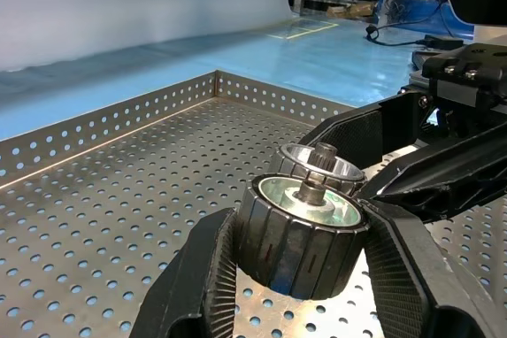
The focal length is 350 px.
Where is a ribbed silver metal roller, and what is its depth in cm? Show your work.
Location: (300, 241)
Edge pixels: (239, 217), (357, 257)
Apparent size = sqrt((357 - 239)**2 + (257 - 217)**2) = 125 px
Real size ~ 3.1 cm
Distance from the camera = focal length * real size / apparent size = 350 * 3.1 / 125 = 8.7 cm
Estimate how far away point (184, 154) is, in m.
0.36
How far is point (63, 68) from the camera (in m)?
0.60
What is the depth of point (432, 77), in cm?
14.5
